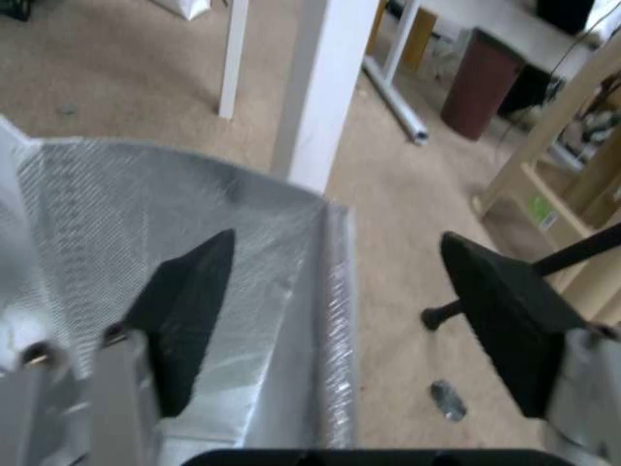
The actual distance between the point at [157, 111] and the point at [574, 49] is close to 1784 mm.
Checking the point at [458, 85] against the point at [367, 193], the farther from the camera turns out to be the point at [458, 85].
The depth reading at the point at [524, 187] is 782 mm.
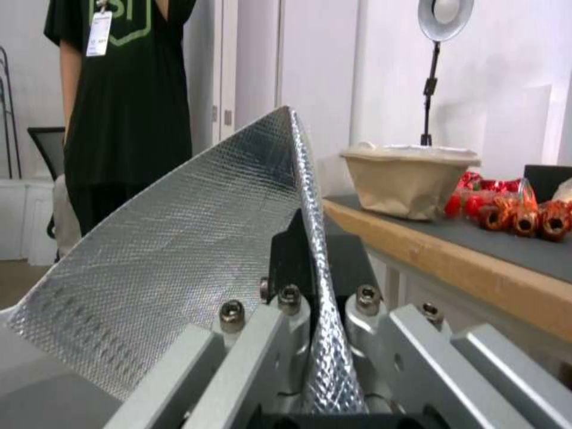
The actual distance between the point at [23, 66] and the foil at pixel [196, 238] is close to 3392 mm.
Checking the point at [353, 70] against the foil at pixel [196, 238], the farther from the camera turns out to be the point at [353, 70].
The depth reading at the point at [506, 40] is 816 mm.
